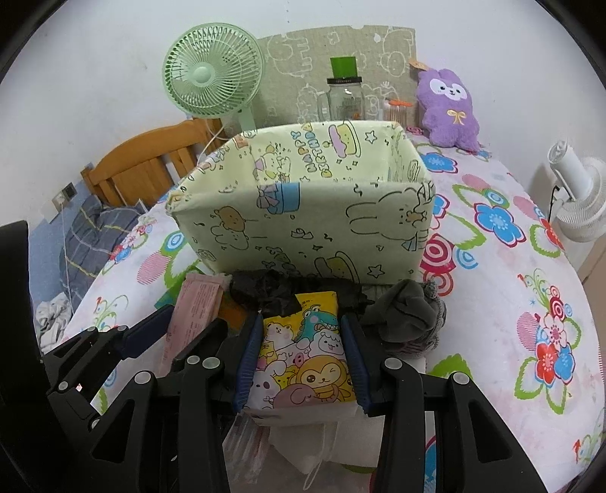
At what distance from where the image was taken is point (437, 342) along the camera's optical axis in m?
0.14

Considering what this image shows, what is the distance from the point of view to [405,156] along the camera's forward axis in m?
0.17

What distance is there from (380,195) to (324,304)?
0.230 feet

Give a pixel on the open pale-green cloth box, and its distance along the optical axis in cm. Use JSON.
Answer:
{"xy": [303, 228], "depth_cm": 15.7}

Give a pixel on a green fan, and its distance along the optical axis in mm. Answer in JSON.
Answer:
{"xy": [212, 80], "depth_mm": 314}

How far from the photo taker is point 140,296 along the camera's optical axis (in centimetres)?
23.6

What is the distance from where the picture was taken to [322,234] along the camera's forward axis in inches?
6.24

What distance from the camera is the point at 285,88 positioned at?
500 mm

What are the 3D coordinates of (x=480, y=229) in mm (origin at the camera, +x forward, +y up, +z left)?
(216, 37, -214)

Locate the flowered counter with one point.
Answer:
[511, 296]

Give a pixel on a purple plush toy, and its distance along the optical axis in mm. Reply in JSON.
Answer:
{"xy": [449, 110], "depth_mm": 338}

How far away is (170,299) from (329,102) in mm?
454

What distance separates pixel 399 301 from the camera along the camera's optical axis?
0.408 feet

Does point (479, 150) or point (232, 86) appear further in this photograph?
point (479, 150)

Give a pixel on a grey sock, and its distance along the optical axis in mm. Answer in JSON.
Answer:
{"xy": [405, 315], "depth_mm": 122}

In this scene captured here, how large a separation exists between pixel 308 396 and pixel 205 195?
0.458ft

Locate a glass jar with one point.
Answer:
[345,99]

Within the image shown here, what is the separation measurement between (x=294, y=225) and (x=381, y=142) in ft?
0.54

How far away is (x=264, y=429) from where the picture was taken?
124mm

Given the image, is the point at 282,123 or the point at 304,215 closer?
the point at 304,215

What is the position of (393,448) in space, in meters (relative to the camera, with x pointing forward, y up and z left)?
(0.041, -0.047, -0.023)

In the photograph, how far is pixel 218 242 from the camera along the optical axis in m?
0.18

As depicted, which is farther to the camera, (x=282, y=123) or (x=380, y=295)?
(x=282, y=123)
